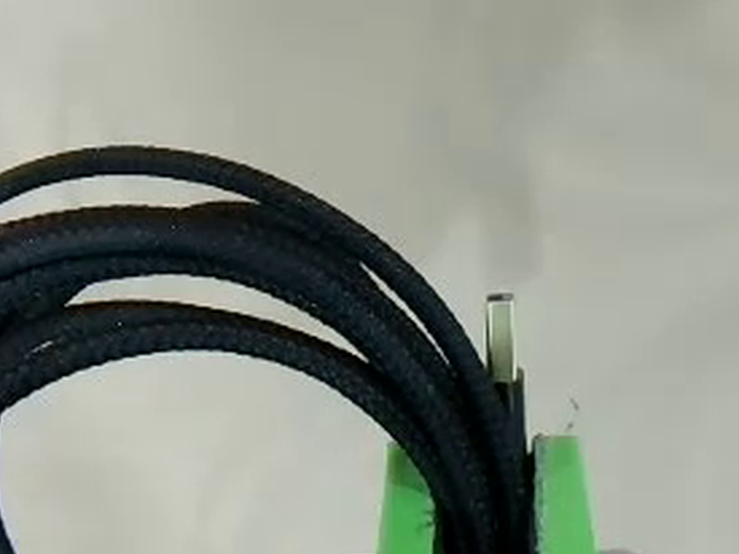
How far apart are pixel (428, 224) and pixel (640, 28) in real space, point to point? Around 8.1 cm
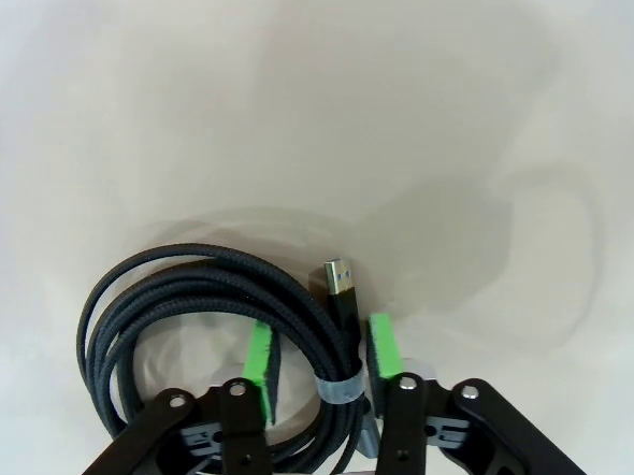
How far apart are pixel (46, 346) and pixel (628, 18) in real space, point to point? Around 34.2 cm
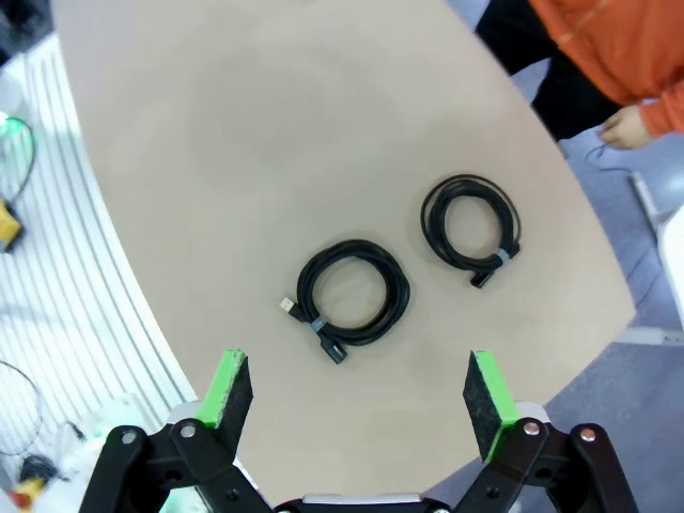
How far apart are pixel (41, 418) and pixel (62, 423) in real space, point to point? Around 5.5 cm
